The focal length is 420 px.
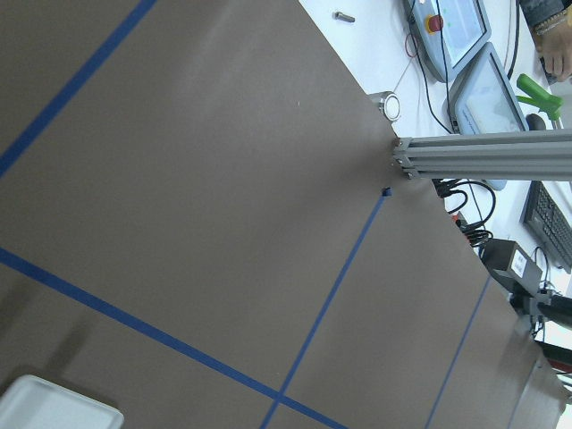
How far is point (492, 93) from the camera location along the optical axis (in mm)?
987

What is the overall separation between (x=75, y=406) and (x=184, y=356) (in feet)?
0.36

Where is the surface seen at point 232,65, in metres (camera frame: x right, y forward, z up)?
(-0.056, 0.435, 0.158)

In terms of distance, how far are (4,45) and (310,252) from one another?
1.249 ft

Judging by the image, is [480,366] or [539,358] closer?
[480,366]

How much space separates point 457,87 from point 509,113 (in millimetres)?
265

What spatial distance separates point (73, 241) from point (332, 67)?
362mm

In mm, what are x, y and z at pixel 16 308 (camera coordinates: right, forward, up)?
(-217, 334, -74)

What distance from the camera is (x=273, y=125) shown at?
1.571ft

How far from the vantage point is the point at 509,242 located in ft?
3.46

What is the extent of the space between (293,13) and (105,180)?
0.934 ft

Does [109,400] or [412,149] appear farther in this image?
[412,149]

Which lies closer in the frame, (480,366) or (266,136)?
(266,136)

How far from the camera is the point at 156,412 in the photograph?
428 mm

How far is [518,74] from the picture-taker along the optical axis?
1.12 meters

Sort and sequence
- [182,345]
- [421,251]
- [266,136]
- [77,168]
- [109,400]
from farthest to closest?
1. [421,251]
2. [266,136]
3. [182,345]
4. [109,400]
5. [77,168]

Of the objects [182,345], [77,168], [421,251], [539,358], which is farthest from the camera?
[539,358]

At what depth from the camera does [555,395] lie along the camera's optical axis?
139.0 centimetres

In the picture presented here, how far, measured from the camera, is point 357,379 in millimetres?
647

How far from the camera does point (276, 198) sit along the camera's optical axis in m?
0.50

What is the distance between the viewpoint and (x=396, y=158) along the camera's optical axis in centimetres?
62.3

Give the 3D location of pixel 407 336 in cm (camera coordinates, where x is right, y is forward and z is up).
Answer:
(21.0, 72.5, -20.9)

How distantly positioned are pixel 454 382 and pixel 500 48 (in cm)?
80.7
